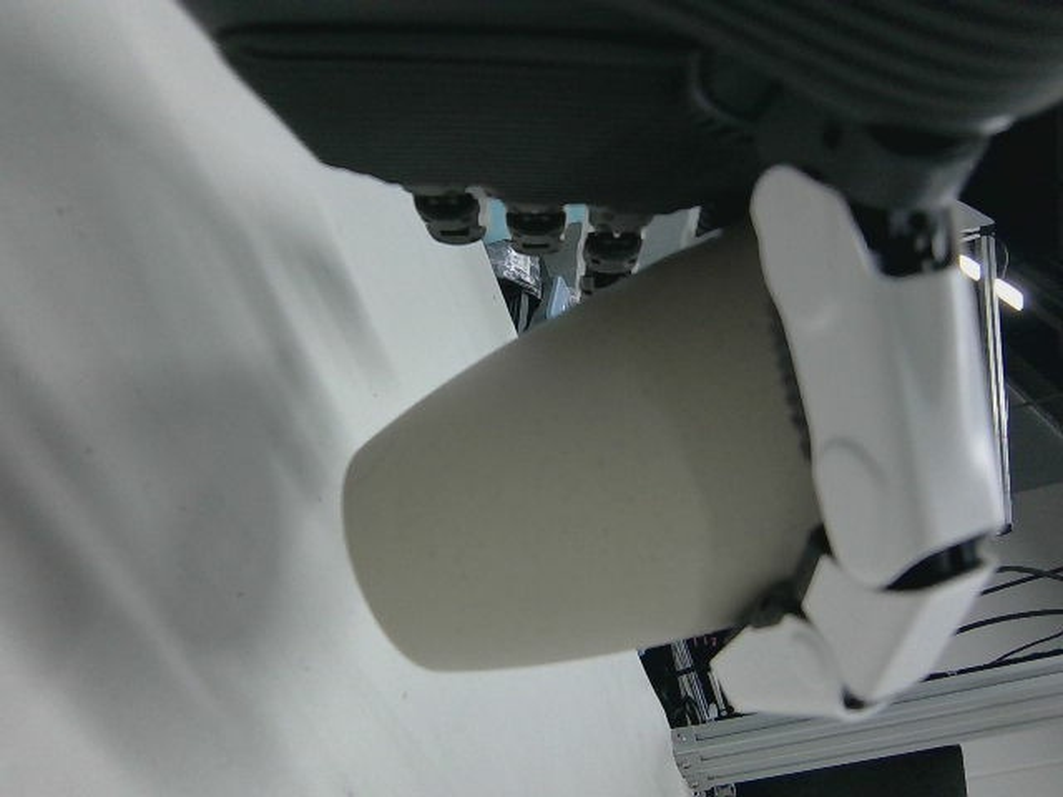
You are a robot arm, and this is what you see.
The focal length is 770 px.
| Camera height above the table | 11.5 cm |
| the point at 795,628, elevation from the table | 12.0 cm |
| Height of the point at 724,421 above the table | 11.8 cm |
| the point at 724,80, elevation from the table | 12.6 cm |
